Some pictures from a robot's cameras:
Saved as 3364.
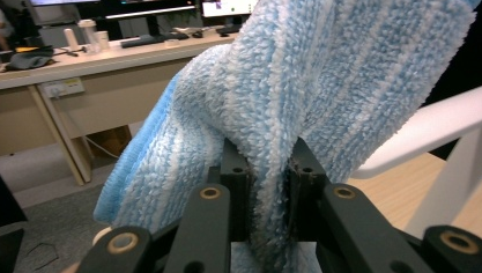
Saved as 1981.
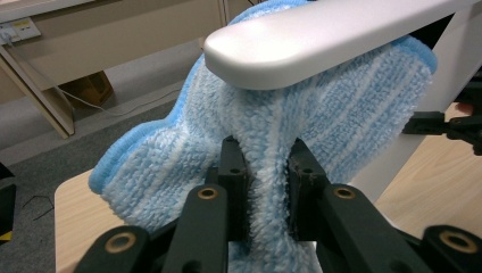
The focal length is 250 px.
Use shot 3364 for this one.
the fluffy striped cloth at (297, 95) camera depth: 8.9 centimetres
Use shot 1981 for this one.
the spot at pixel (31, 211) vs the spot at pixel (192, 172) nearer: The spot at pixel (192, 172)
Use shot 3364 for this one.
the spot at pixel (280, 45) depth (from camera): 8.6 centimetres
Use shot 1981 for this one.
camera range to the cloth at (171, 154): 9.5 centimetres
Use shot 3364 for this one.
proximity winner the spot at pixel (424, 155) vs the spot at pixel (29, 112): The spot at pixel (424, 155)
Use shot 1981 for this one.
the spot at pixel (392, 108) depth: 10.7 centimetres
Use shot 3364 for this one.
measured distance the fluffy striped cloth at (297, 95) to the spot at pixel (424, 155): 73.1 centimetres
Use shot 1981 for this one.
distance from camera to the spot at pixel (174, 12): 140.3 centimetres
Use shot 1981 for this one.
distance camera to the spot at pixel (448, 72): 21.9 centimetres
